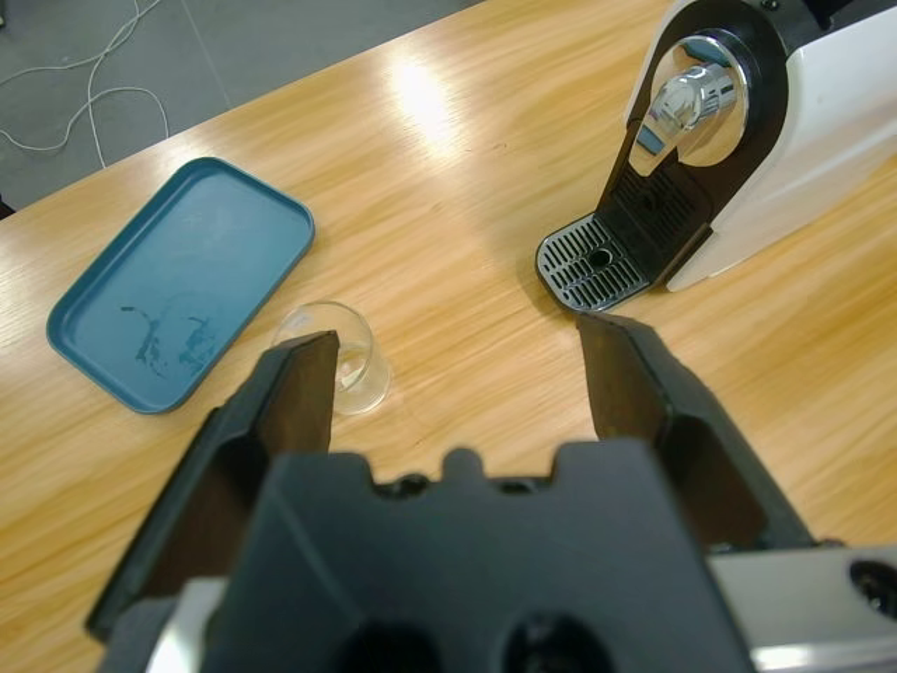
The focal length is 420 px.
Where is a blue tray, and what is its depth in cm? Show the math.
Position in the image: (154, 311)
Endpoints: (97, 381), (258, 182)
Size in pixels = sqrt((258 - 97)^2 + (381 - 182)^2) = 256 px
True size: about 24.0 cm
Distance from the camera = focal length * true size / size in pixels = 420 * 24.0 / 256 = 39.4 cm
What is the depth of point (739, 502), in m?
0.066
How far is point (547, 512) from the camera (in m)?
0.051
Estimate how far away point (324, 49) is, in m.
1.555
